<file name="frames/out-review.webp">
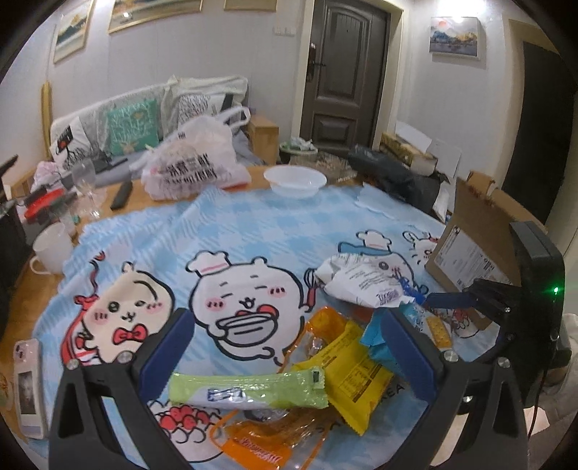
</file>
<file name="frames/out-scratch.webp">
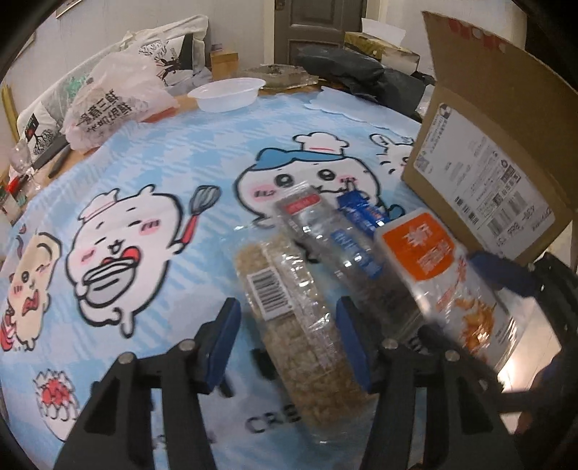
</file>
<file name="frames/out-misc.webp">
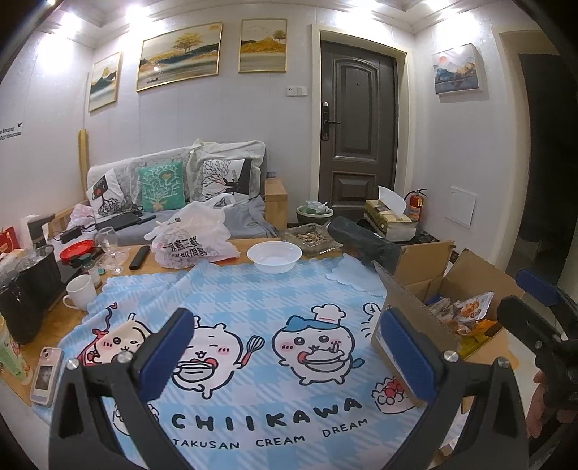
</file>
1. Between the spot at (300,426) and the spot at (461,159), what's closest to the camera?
The spot at (300,426).
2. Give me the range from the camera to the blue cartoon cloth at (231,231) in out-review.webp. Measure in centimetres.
About 36.1 centimeters from the camera.
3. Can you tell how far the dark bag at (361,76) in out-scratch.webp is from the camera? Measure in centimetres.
I'd say 29.3 centimeters.
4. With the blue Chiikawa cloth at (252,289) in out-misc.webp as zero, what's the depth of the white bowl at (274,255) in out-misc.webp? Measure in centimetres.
The gap is 12.6 centimeters.
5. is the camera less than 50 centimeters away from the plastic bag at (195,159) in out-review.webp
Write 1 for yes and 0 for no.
1
